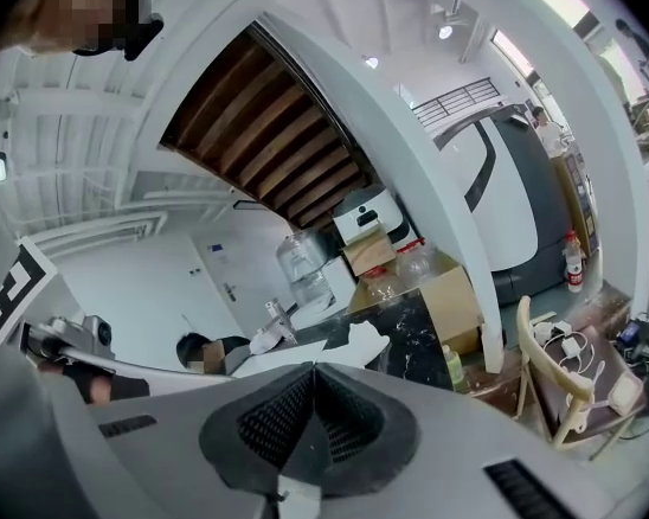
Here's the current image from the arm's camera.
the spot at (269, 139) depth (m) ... 1.63
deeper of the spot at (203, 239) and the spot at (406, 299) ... spot at (203, 239)
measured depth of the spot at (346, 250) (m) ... 1.27
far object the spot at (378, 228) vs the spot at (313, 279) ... spot at (313, 279)
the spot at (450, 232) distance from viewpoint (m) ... 0.67
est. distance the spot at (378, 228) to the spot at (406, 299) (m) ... 0.78
